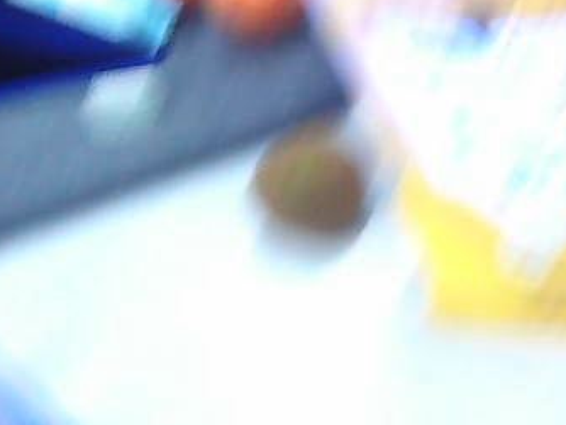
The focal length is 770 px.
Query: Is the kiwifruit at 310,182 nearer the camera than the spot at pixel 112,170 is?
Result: Yes
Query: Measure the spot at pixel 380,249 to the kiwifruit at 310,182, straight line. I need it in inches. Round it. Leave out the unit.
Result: 2
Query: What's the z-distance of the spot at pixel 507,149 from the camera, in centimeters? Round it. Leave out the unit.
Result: 25
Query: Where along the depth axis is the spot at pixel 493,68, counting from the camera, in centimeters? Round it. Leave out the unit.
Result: 22
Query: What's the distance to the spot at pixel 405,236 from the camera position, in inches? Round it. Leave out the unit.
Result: 17
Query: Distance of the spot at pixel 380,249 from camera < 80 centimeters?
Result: Yes
